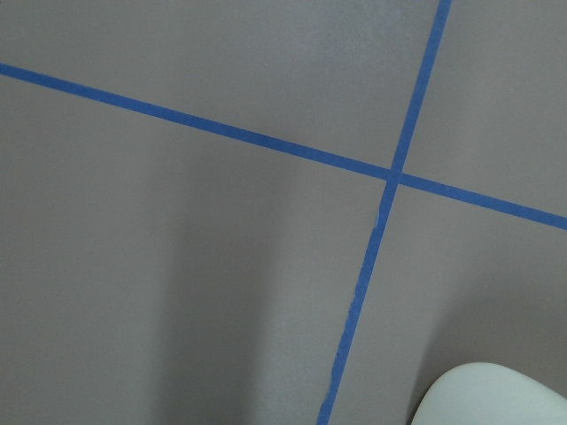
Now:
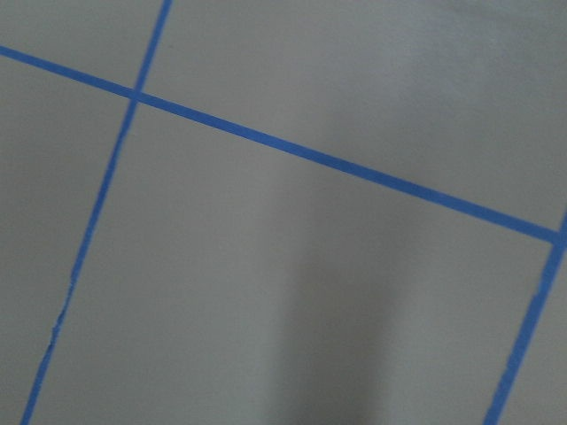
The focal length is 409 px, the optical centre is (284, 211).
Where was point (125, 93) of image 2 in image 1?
out of view
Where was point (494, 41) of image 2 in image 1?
out of view
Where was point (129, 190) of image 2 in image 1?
out of view
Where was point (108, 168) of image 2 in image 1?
out of view
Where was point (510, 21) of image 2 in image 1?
out of view
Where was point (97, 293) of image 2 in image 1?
out of view
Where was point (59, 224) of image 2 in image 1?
out of view
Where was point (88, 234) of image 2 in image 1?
out of view
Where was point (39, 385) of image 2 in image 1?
out of view
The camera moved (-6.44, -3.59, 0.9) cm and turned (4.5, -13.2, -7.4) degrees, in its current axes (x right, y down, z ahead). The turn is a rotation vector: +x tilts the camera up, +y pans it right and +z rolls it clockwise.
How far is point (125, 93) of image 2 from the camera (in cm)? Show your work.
Match in image 1: out of view, so can't triangulate
Depth by eye ~ 43.9 cm
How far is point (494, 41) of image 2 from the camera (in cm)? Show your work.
Match in image 1: out of view, so can't triangulate
Depth by eye ~ 34.4 cm
